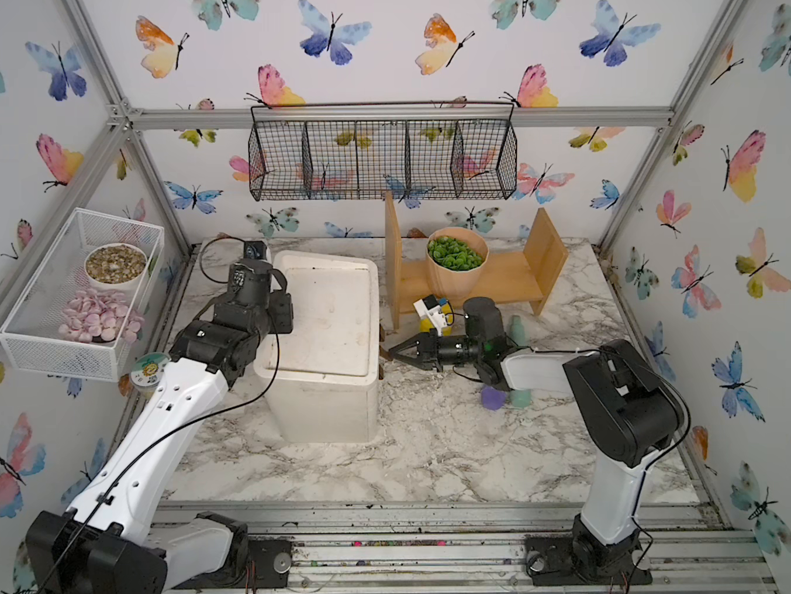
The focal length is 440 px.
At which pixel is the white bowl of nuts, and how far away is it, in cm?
(108, 265), 73.2 cm
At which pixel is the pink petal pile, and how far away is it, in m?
(90, 315), 0.638 m
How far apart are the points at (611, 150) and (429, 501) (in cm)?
87.6
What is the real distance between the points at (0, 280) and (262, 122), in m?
0.548
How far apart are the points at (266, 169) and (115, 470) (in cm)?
75.8
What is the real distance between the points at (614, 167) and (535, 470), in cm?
73.1
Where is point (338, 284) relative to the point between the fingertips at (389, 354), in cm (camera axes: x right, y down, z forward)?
-9.7, -13.8, -3.6
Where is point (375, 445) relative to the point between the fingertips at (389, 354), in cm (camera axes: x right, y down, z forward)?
-2.8, 18.6, 1.4
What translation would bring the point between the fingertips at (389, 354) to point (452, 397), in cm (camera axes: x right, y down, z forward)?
14.0, 10.4, 7.9
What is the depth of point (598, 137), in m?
1.020
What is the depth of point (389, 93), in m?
0.951
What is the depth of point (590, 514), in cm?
64.9
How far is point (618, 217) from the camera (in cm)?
116.8
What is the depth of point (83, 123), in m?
0.918
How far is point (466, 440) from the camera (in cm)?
89.2
